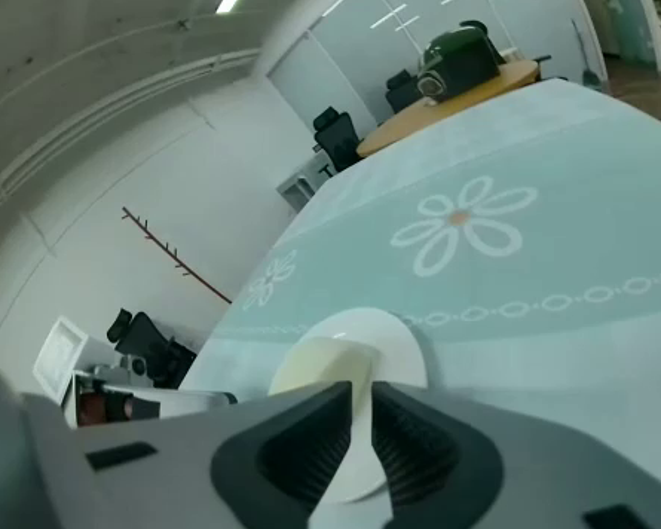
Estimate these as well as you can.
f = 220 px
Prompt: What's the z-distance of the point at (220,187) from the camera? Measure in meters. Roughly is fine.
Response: around 2.64 meters

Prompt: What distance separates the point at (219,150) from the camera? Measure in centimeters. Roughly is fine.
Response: around 266 centimeters

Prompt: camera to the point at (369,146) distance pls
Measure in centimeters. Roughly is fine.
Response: around 94 centimeters

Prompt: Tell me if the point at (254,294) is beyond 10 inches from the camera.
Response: yep

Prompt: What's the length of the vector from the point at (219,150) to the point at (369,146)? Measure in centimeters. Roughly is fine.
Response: around 257 centimeters

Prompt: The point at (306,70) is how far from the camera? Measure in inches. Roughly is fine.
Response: around 110 inches

